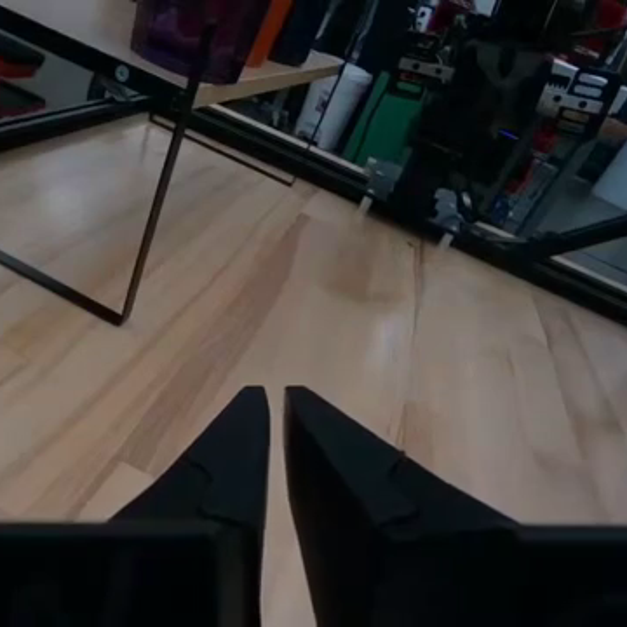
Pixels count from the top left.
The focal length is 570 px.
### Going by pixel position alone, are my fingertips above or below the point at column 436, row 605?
above

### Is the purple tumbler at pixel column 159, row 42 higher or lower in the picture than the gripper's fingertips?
higher

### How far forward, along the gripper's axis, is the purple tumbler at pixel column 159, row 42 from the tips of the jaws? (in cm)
22.3

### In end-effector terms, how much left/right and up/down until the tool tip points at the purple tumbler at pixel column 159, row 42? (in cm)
4.8 to the left / 9.0 up

